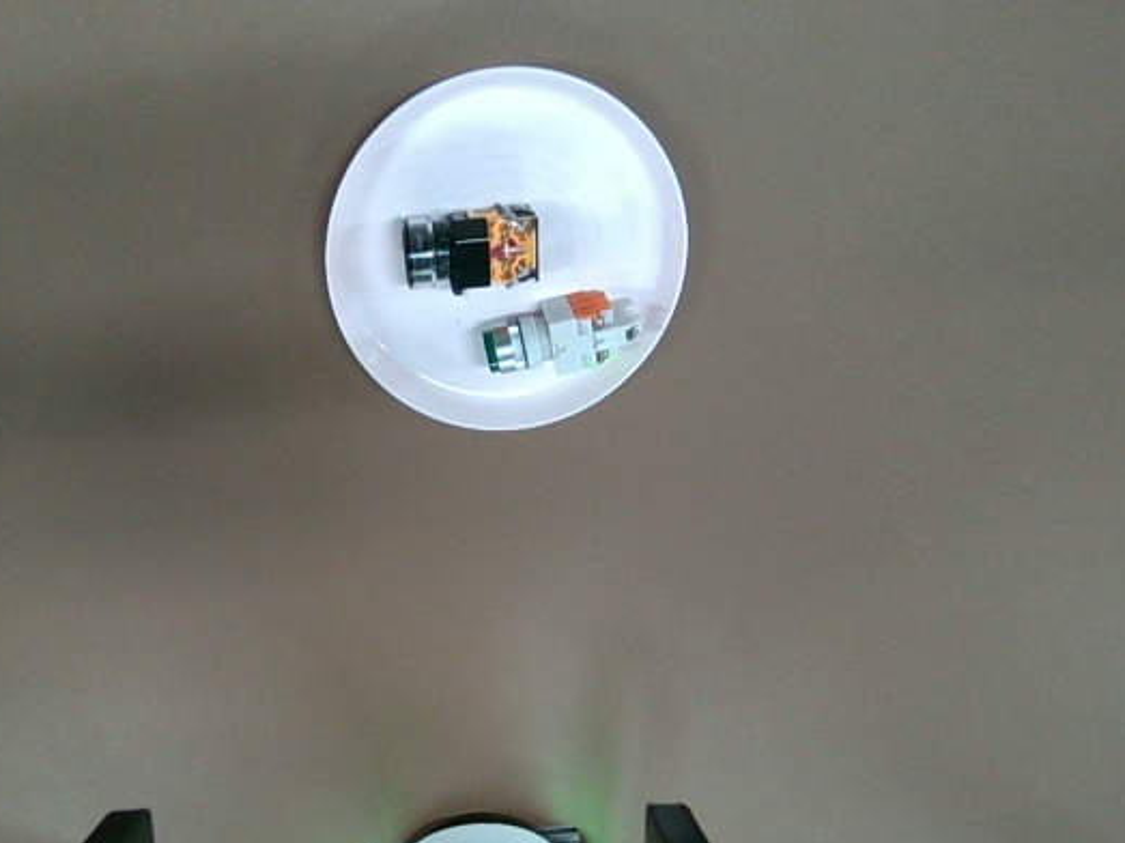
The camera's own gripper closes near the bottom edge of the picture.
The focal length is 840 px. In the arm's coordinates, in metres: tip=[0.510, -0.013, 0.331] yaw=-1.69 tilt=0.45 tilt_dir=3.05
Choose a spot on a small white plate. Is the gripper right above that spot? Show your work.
Small white plate: at (538, 138)
Spot straight below the gripper: (416, 294)
Offset right in the image ≈ 0.062 m
Offset up in the image ≈ 0.077 m
Image right, in the arm's axes = (cos(yaw), sin(yaw)) = (cos(-1.69), sin(-1.69)) = (-0.119, -0.993)
Image up, in the arm's axes = (-sin(yaw), cos(yaw)) = (0.993, -0.119)
Move = offset right × image right + offset up × image up = 0.062 × (-0.119, -0.993) + 0.077 × (0.993, -0.119) = (0.069, -0.071) m
Target = tip + move = (0.510, -0.013) + (0.069, -0.071) = (0.579, -0.084) m
Length of the move = √(0.069² + (-0.071)²) = 0.099 m
Lined up (within 0.02 m)? 0.099 ≥ 0.02, so no
